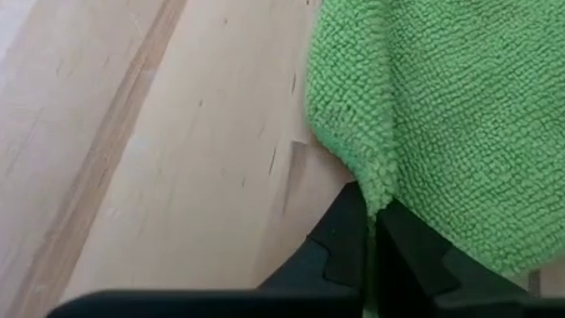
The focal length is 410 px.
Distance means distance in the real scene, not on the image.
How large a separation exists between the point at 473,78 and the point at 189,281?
0.299 feet

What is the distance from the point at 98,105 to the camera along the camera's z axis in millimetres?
111

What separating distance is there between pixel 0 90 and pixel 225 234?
0.072 metres

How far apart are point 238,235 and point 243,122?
0.096ft

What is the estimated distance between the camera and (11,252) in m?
0.103

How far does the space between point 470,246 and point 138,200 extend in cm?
8.4

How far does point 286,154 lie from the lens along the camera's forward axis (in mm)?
106

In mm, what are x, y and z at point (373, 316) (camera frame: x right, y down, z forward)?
(21, 35, 92)

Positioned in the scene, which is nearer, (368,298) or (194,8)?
(368,298)

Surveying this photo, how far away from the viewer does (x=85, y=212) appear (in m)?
0.105

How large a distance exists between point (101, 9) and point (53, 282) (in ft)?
0.240

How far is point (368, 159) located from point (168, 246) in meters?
0.052

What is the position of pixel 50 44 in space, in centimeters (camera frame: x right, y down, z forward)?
(-6.3, -3.2, 11.6)

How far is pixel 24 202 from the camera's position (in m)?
0.106

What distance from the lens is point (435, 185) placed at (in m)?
0.102

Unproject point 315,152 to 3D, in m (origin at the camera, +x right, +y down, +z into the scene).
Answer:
(0.009, -0.002, 0.106)

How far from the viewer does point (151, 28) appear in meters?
0.116

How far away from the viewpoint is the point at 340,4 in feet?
0.350

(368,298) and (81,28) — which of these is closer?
(368,298)

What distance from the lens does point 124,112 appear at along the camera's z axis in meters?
0.111
